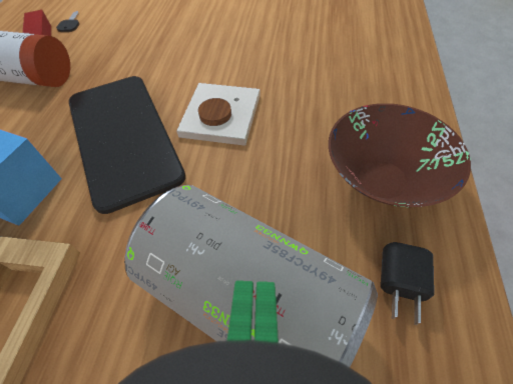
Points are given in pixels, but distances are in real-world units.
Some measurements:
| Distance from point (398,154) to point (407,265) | 9.8 centimetres |
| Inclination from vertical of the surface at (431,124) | 32° |
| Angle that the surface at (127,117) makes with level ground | 0° |
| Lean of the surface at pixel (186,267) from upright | 60° |
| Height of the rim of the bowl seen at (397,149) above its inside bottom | 3.5 centimetres |
